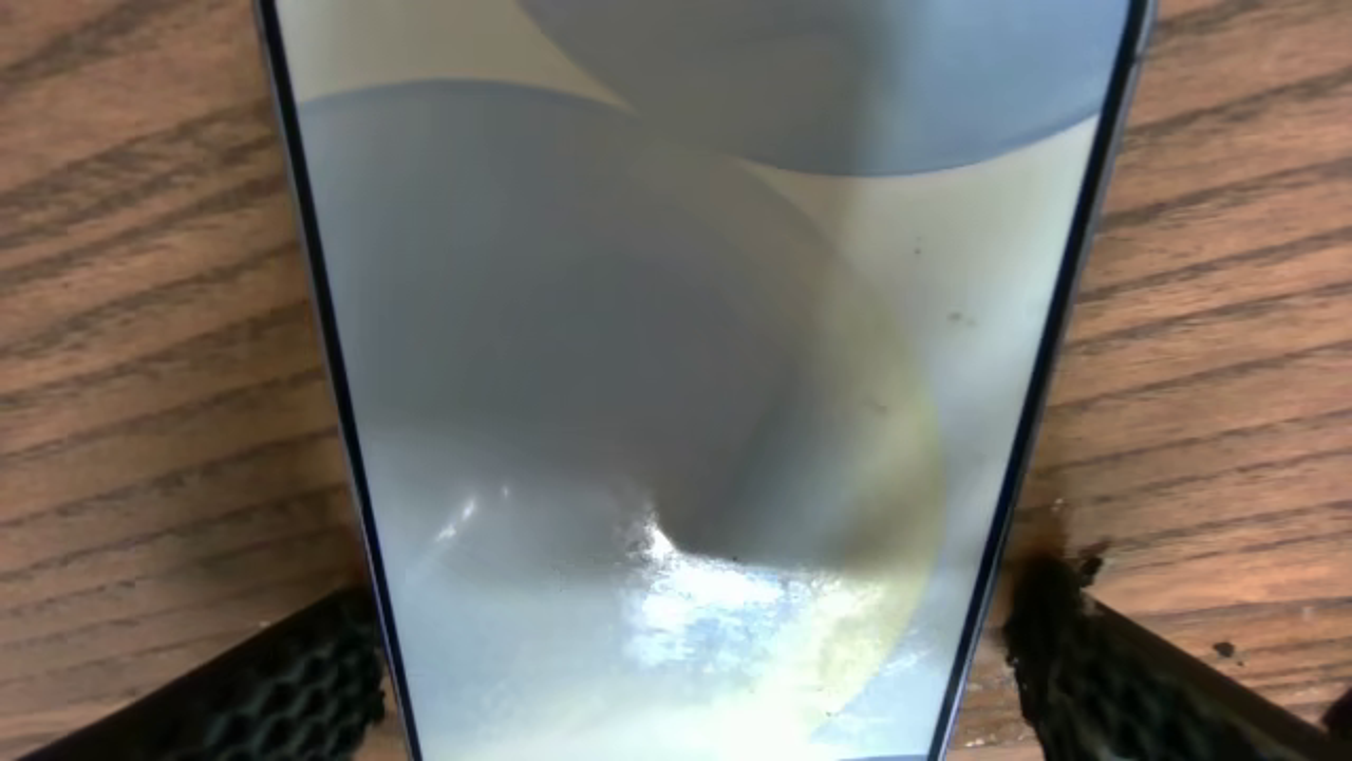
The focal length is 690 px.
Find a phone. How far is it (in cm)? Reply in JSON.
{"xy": [698, 223], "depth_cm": 6.5}
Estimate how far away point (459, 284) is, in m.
0.07
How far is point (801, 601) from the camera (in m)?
0.08
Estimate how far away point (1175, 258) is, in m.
0.07
